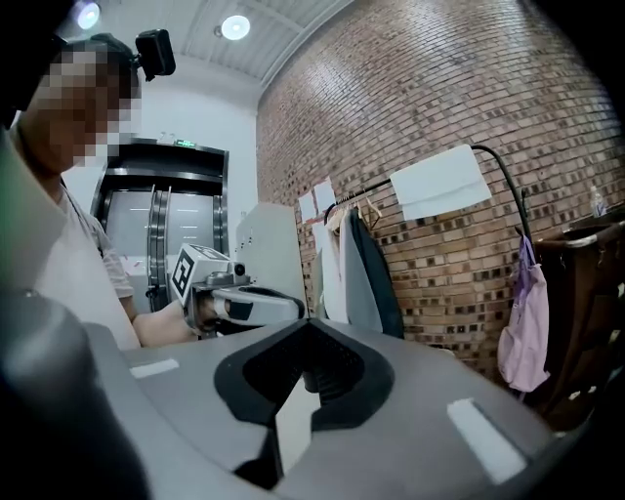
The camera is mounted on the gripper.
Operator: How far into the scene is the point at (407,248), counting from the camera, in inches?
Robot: 32.9 in
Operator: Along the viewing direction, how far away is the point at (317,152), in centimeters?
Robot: 135.6 cm
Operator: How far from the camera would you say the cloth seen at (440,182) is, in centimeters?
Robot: 50.9 cm
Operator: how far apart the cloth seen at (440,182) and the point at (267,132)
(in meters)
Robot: 2.872 m
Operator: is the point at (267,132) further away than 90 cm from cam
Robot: yes
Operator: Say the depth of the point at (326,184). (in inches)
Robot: 51.1 in
